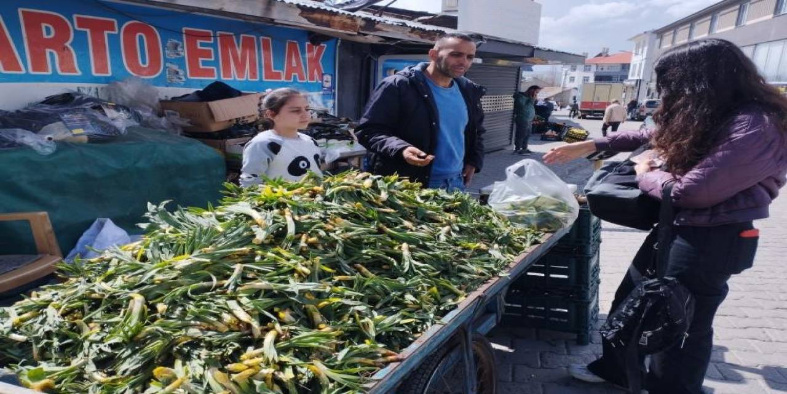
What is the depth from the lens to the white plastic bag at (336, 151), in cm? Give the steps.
Opposite edges: (323, 160), (353, 142)
Actual size parallel to the image plane: about 42.1 cm
Apparent size = sqrt((353 - 323)^2 + (160 - 142)^2) = 35 px
Focal length: about 500 px
Depth = focal length * actual size / apparent size = 500 * 42.1 / 35 = 601.4 cm
